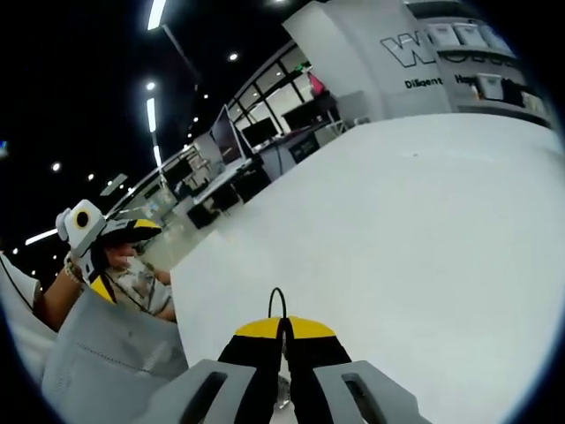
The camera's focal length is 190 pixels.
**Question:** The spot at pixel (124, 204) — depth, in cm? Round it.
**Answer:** 383

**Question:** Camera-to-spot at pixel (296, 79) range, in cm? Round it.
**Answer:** 276

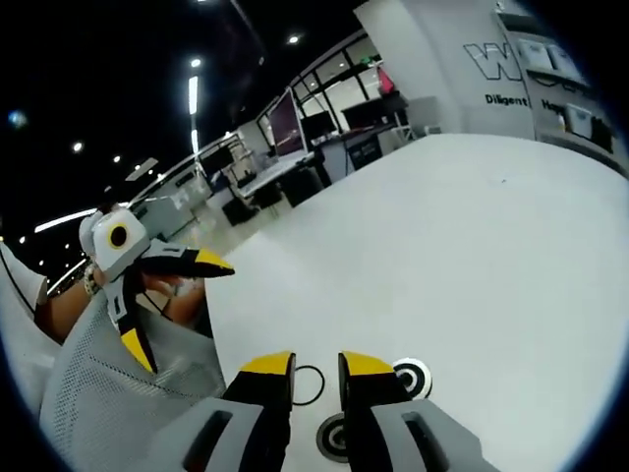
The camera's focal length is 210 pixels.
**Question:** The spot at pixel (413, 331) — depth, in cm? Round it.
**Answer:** 17

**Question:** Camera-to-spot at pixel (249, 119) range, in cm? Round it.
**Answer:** 438

